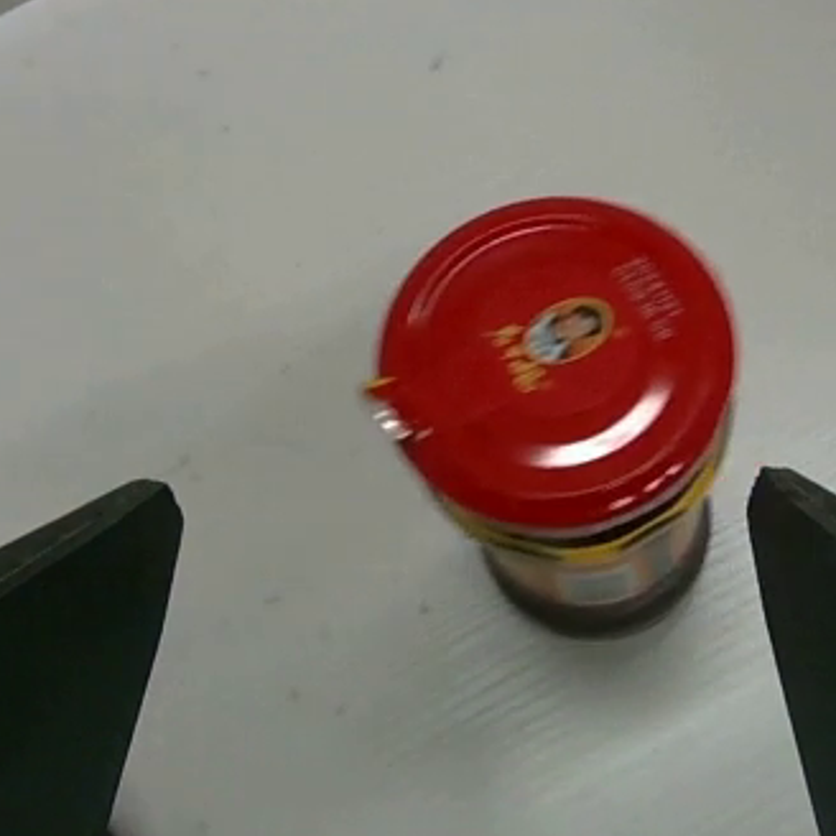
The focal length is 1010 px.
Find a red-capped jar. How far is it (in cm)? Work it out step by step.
Position in the image: (554, 360)
Edge pixels: (444, 507), (723, 300)
Apparent size = sqrt((723 - 444)**2 + (507 - 300)**2) = 347 px
Real size ~ 6.2 cm
Depth = focal length * real size / apparent size = 1010 * 6.2 / 347 = 18.0 cm
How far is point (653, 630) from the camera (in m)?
0.291
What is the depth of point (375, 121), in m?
0.382
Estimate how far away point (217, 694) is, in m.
0.300
